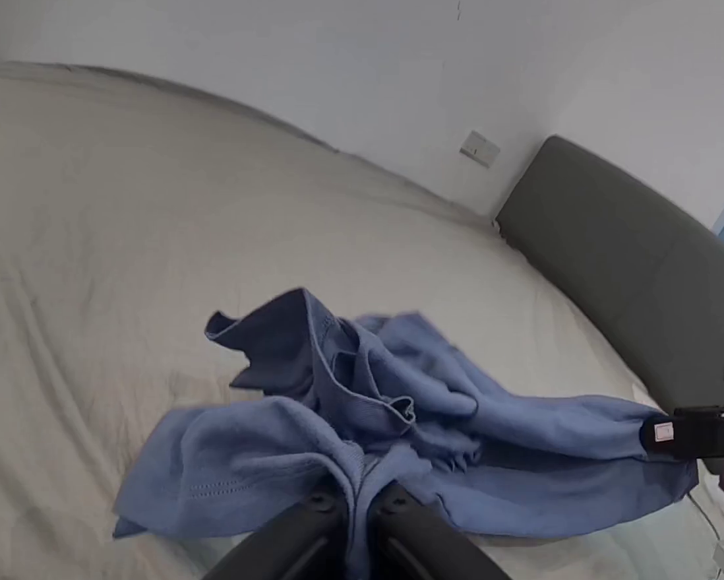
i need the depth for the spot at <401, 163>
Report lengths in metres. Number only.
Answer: 1.355
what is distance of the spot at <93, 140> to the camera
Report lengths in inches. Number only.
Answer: 18.9
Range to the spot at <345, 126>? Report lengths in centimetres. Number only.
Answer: 121.0
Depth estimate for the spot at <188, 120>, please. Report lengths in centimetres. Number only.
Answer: 76.7
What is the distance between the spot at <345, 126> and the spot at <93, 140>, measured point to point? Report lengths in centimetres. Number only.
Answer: 88.0
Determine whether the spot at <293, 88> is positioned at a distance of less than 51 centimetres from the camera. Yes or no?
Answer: no
